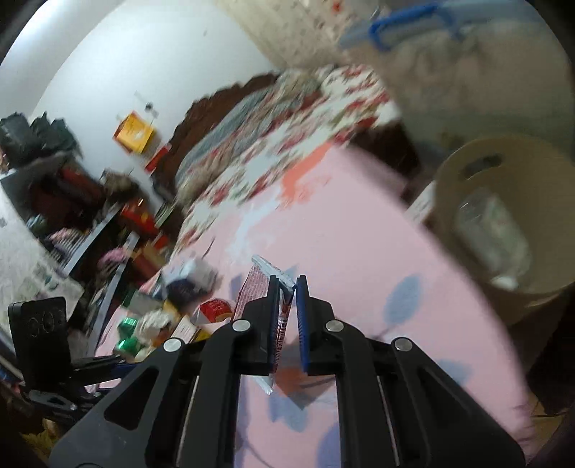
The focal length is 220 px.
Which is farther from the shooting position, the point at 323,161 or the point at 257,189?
the point at 257,189

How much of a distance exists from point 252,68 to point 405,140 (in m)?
2.185

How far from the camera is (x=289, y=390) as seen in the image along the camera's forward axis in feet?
0.462

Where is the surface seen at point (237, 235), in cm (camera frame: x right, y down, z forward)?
(-9.4, 0.8, 40.4)

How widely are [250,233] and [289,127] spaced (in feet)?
3.016

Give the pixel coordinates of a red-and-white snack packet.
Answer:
[257, 288]

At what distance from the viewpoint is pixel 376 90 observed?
2.287 feet

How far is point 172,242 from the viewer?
2060mm

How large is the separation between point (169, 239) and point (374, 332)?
2.267m

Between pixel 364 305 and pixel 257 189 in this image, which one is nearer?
pixel 364 305

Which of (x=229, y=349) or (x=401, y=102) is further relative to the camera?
(x=401, y=102)

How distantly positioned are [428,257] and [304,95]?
4.562 feet

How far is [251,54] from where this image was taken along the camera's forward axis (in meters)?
1.816

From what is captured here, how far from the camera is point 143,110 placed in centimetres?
173.3

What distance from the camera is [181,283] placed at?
0.968 ft

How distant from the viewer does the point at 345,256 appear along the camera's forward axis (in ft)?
0.672

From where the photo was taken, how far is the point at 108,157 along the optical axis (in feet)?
5.853

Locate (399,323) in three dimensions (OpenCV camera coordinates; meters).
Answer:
(0.077, 0.064, 0.130)
